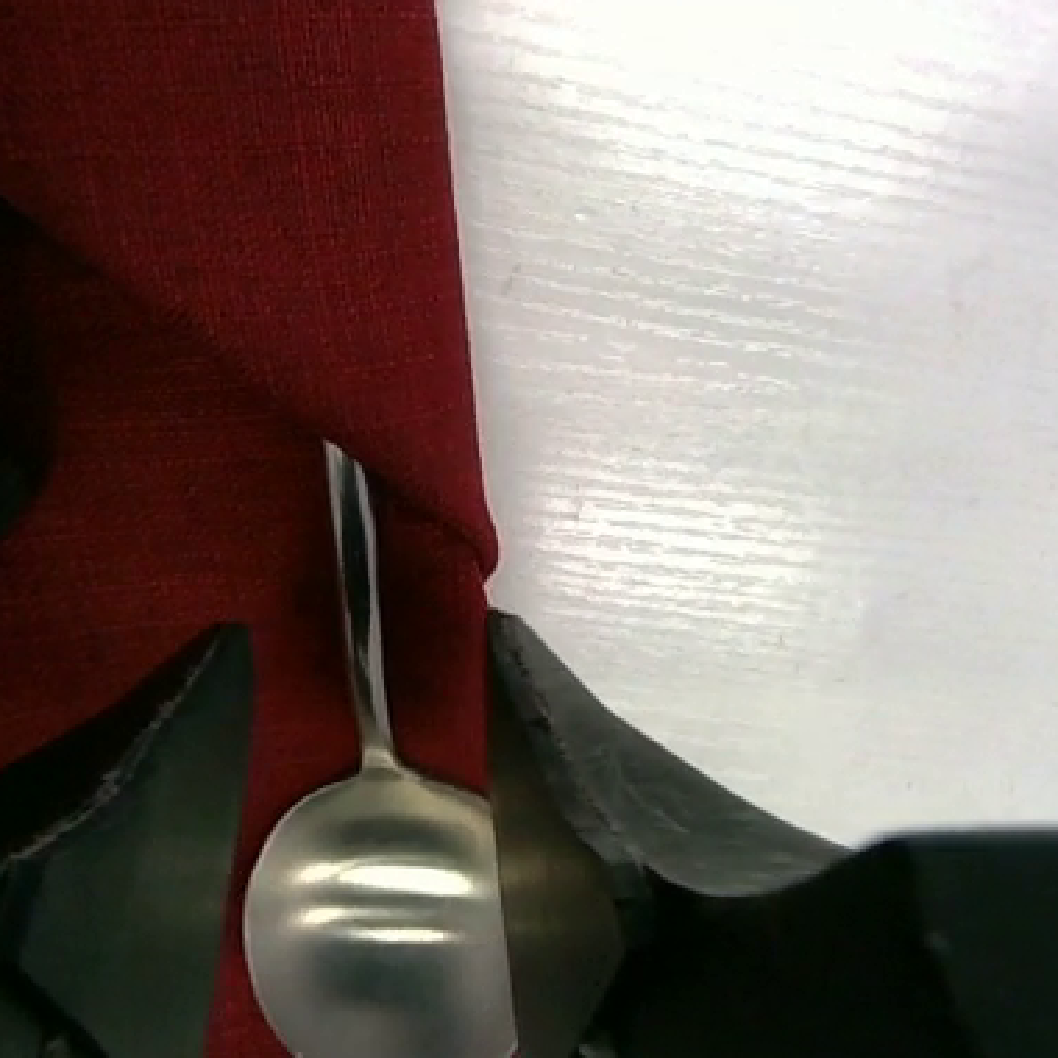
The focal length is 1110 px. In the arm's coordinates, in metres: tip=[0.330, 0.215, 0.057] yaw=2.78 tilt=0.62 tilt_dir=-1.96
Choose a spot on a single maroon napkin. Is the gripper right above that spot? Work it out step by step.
Single maroon napkin: pixel (148, 162)
Going straight down, the gripper lands at: (367, 610)
Error right in the image ≈ -0.025 m
Error up in the image ≈ 0.063 m
Image right, in the arm's axes = (cos(yaw), sin(yaw)) = (cos(2.78), sin(2.78)) = (-0.935, 0.354)
Image up, in the arm's axes = (-sin(yaw), cos(yaw)) = (-0.354, -0.935)
Move = error right * image right + error up * image up = -0.025 * (-0.935, 0.354) + 0.063 * (-0.354, -0.935) = (0.001, -0.068) m
Goal = tip + move = (0.330, 0.215) + (0.001, -0.068) = (0.331, 0.147) m
Length of the move = sqrt(0.001^2 + (-0.068)^2) = 0.068 m
Lined up (within 0.02 m)? 0.068 >= 0.02, so no
